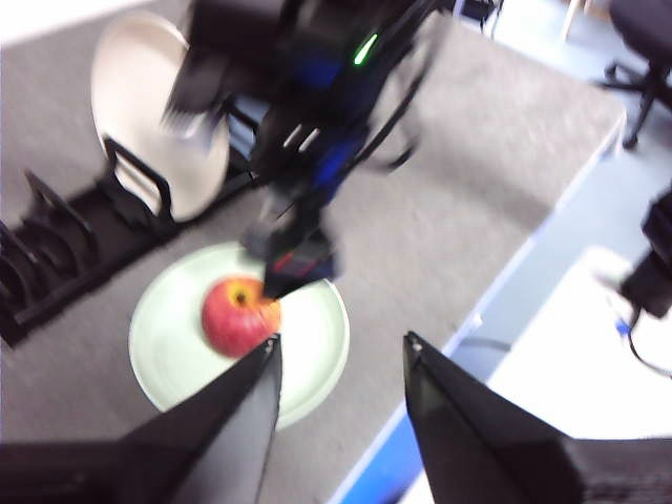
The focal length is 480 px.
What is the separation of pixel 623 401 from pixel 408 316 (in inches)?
8.88

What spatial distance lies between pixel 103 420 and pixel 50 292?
13.7 centimetres

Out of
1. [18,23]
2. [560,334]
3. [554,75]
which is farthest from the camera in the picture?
[554,75]

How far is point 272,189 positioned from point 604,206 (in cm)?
182.2

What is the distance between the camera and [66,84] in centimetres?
68.5

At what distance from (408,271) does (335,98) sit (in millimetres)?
310

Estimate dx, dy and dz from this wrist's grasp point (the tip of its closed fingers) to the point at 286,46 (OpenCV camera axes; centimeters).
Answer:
(-3.0, -13.3, 11.3)

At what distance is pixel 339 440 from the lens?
1.373ft

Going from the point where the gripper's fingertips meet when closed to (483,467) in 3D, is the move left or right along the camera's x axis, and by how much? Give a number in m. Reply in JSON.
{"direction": "right", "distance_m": 0.023}

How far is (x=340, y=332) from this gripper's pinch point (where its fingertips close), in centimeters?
33.9

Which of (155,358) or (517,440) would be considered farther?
(155,358)

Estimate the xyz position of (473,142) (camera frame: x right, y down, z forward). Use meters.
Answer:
(0.191, -0.163, 0.707)

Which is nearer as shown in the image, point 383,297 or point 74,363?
point 74,363

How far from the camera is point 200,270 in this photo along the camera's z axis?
19.49 inches

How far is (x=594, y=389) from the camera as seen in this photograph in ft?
1.58

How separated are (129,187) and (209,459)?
52.9 centimetres

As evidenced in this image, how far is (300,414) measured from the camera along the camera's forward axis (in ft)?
1.40

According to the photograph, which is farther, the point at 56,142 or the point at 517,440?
the point at 56,142

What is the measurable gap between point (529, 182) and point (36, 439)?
0.63 metres

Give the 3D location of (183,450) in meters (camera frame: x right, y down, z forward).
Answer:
(-0.024, 0.029, 0.070)

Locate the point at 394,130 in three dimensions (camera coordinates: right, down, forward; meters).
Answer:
(0.074, -0.179, 0.702)

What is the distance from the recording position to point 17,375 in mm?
423

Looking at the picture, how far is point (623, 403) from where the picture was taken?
475 millimetres

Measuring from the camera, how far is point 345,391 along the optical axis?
0.45 metres

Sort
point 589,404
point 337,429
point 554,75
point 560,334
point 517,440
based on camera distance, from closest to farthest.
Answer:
1. point 517,440
2. point 337,429
3. point 589,404
4. point 560,334
5. point 554,75

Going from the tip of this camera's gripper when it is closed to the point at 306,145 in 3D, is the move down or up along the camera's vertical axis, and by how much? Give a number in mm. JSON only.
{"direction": "up", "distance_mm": 91}

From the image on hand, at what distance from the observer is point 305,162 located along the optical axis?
11.48 inches
